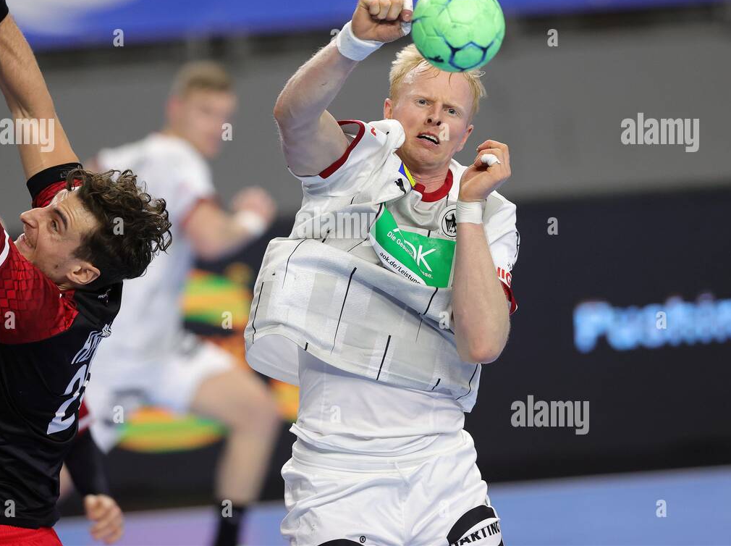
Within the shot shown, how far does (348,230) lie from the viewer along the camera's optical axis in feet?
21.7

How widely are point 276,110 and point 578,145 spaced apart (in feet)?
31.1

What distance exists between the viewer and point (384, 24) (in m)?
6.04

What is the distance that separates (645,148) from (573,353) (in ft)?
5.03

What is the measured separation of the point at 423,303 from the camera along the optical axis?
6.58 metres

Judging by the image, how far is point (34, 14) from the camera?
13311 mm

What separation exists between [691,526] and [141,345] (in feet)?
11.2

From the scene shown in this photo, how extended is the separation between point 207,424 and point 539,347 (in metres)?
2.39

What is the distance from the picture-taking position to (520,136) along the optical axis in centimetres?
1533

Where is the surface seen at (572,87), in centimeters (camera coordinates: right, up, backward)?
(144, 129, -1549)

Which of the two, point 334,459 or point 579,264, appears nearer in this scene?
point 334,459

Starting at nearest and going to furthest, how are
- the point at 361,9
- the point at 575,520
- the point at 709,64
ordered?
1. the point at 361,9
2. the point at 575,520
3. the point at 709,64

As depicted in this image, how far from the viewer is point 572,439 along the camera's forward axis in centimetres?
1517

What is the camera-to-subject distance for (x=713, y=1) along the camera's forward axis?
15515 mm

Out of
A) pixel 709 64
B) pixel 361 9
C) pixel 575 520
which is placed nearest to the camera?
pixel 361 9

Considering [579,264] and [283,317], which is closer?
[283,317]

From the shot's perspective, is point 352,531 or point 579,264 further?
point 579,264

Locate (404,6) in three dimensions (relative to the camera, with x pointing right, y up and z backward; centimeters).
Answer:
(11, 72, -606)

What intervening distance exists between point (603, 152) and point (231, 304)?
9.99 feet

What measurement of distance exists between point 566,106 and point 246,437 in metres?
3.56

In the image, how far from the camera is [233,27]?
557 inches

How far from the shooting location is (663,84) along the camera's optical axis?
613 inches

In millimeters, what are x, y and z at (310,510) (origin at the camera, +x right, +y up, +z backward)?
(-156, -679, -6370)
